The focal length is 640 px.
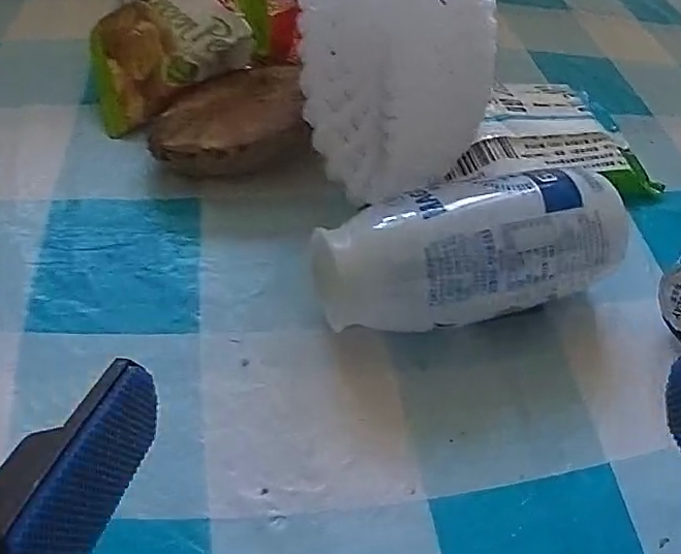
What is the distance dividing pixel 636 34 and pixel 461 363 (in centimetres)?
28.4

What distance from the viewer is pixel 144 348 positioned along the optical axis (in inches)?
6.95

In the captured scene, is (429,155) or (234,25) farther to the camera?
(234,25)

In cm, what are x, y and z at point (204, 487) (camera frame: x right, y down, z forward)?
(-3.5, 5.4, 15.3)

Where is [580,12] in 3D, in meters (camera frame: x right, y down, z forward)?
(0.152, -0.166, 0.357)

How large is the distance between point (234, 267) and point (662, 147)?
0.21 metres

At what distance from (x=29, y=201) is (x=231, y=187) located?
7.5cm

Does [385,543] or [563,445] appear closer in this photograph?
[385,543]

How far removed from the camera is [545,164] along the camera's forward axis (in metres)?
0.23

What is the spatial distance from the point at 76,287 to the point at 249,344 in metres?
0.06

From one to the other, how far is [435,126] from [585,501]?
0.12 m

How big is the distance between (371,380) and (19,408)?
3.95 inches

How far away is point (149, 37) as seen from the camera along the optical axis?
0.23m

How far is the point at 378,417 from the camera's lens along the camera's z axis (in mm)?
171

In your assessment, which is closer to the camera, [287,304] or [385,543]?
[385,543]

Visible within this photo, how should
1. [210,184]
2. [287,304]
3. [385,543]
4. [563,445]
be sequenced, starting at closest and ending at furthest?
[385,543] < [563,445] < [287,304] < [210,184]

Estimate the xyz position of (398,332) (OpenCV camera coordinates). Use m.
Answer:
(0.017, 0.017, 0.190)

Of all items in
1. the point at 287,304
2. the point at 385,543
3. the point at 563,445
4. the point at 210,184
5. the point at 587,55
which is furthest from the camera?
the point at 587,55

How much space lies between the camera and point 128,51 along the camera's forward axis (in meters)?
0.23

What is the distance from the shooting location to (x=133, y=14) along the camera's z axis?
23.4 cm

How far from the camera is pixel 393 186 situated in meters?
0.19

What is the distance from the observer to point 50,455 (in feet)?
0.28

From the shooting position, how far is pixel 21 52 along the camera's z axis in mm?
263
